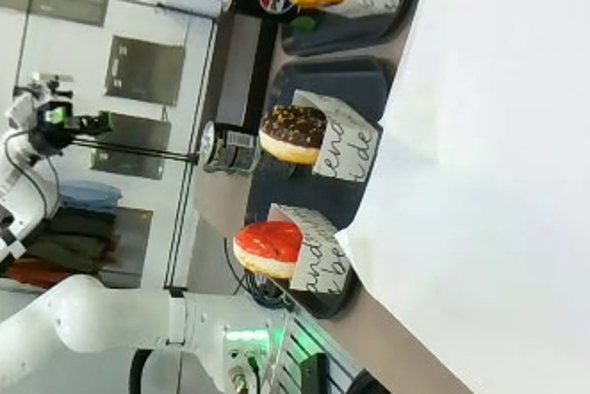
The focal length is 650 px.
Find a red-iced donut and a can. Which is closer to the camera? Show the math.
Red-iced donut: at (266, 245), depth ≈ 62.7 cm
Can: at (230, 150), depth ≈ 100.8 cm
Compare the depths: 62.7 < 100.8
Closer to the camera: red-iced donut
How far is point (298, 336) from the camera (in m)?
1.05
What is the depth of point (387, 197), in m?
0.49
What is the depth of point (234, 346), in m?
1.14
